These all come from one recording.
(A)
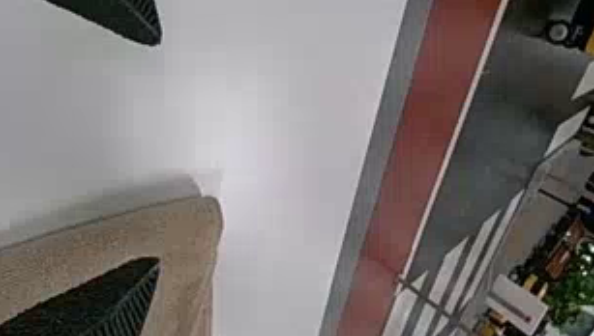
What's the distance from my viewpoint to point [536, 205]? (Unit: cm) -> 655
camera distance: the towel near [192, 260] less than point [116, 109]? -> no
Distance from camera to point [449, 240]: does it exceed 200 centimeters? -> yes
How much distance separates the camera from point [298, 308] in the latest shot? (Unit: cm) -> 58
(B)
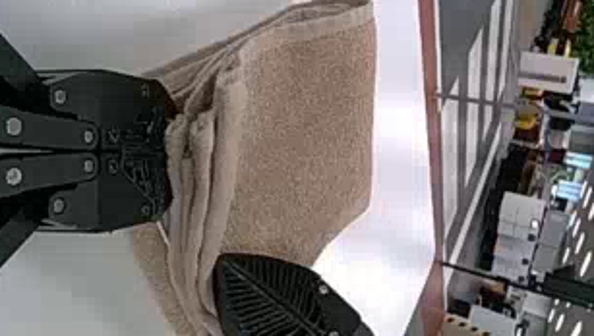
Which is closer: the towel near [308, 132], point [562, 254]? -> towel near [308, 132]
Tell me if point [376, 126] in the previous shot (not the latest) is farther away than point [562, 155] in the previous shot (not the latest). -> no
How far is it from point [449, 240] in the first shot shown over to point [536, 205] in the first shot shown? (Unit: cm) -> 346
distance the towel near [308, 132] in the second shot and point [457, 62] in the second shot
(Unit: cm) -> 388
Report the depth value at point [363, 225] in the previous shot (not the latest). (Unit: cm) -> 260
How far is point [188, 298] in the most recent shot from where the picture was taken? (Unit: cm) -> 23
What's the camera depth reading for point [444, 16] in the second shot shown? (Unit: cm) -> 313
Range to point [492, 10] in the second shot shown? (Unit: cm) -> 444
